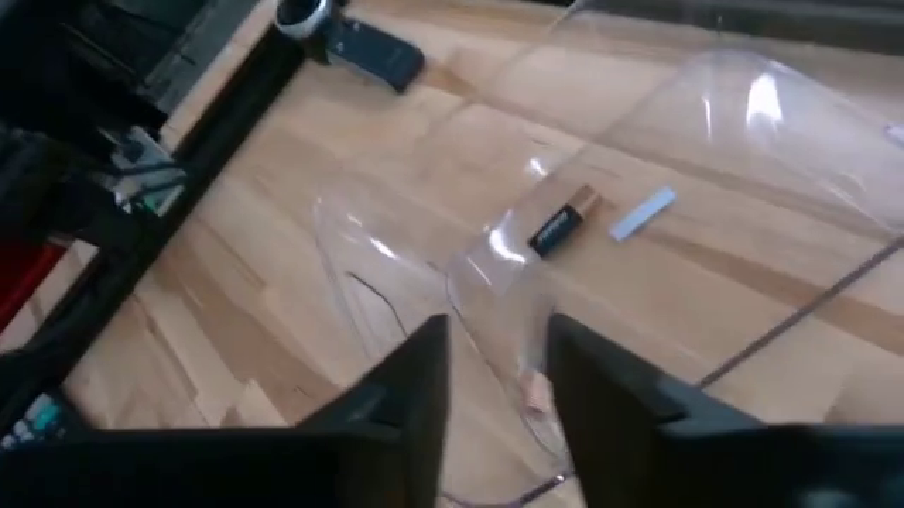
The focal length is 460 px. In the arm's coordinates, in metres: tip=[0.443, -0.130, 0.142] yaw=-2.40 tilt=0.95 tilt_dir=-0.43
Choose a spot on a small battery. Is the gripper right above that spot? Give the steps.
Small battery: at (555, 230)
Spot straight below the gripper: (625, 417)
Gap right in the picture ≈ -0.021 m
Gap up in the picture ≈ 0.103 m
Picture right, in the arm's axes = (cos(yaw), sin(yaw)) = (cos(-2.40), sin(-2.40)) = (-0.737, -0.675)
Picture up, in the arm's axes = (-sin(yaw), cos(yaw)) = (0.675, -0.737)
Move = gap right · picture right + gap up · picture up = -0.021 · (-0.737, -0.675) + 0.103 · (0.675, -0.737) = (0.085, -0.062) m
Goal = tip + move = (0.443, -0.130) + (0.085, -0.062) = (0.528, -0.192) m
Length of the move = √(0.085² + (-0.062)²) = 0.105 m
Lined up (within 0.02 m)? 0.105 ≥ 0.02, so no
